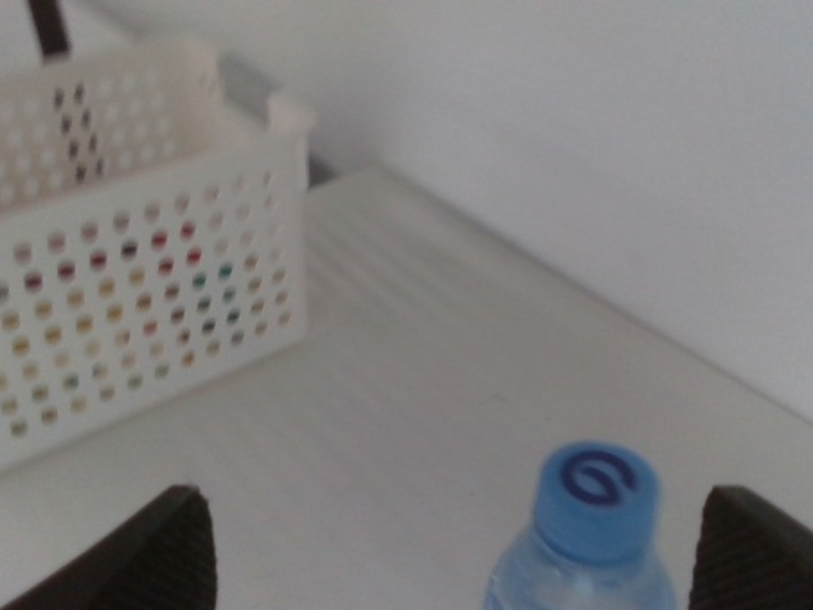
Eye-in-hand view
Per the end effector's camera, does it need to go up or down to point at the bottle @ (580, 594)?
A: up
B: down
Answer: B
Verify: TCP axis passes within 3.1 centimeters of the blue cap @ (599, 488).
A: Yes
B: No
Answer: B
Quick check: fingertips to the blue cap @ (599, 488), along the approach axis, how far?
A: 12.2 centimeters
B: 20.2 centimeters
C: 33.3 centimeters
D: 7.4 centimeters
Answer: D
